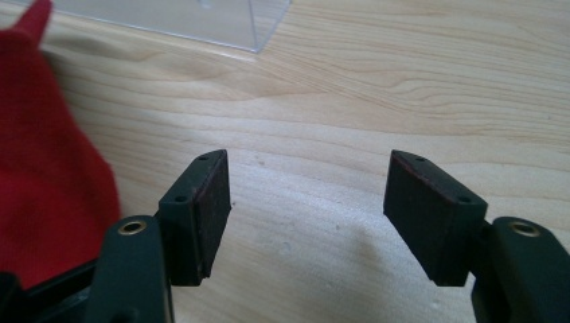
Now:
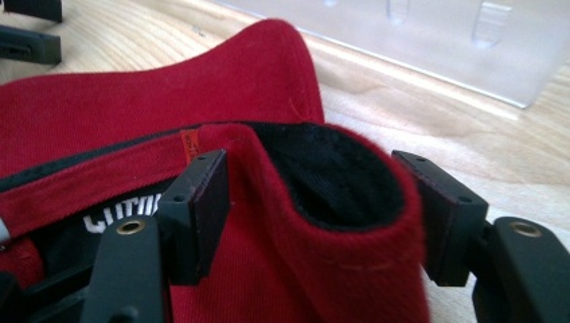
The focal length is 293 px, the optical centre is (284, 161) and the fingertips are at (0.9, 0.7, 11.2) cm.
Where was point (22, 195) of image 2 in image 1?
out of view
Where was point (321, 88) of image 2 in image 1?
[111, 61]
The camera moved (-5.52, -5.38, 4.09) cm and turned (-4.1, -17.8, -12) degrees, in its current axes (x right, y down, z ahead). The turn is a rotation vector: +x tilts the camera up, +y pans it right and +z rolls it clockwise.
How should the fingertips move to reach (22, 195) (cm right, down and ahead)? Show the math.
In image 1: out of view, so can't triangulate
Estimated depth ≈ 9.9 cm
Right of the camera = (x - centre x) · depth / focal length = (22 - 284) · 9.9 / 293 = -8.9 cm
Down from the camera = (y - centre y) · depth / focal length = (195 - 161) · 9.9 / 293 = 1.1 cm
Offset = (right, down, depth) - fingertips = (-8.9, 1.1, 9.9) - (0.9, 0.7, 11.2) = (-9.8, 0.4, -1.3) cm
Would the fingertips close on that exact spot? no
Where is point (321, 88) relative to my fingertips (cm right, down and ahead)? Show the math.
In image 1: (111, 61)
Lens distortion: small
Corrected for the turn = (111, 61) rotated by (4.1, 17.8, 12) degrees = (238, 27)
Shift in x = 238 - 321 = -83 px
Pixels from centre = 238 - 284 = -46 px
Depth = (focal length · move right - pixels from centre · move ahead) / shift = (293 · (-5.52) - (-46) · 4.09) / (-83) = (-1617.36 - (-188.14)) / (-83) = -1429.22 / (-83) = 17.2 cm
Right of the camera = (x - centre x) · depth / focal length = (321 - 284) · 17.2 / 293 = 2.2 cm
Down from the camera = (y - centre y) · depth / focal length = (88 - 161) · 17.2 / 293 = -4.3 cm
Offset = (right, down, depth) - fingertips = (2.2, -4.3, 17.2) - (0.9, 0.7, 11.2) = (1.3, -5.0, 6.0) cm
Would the fingertips close on that exact spot? no
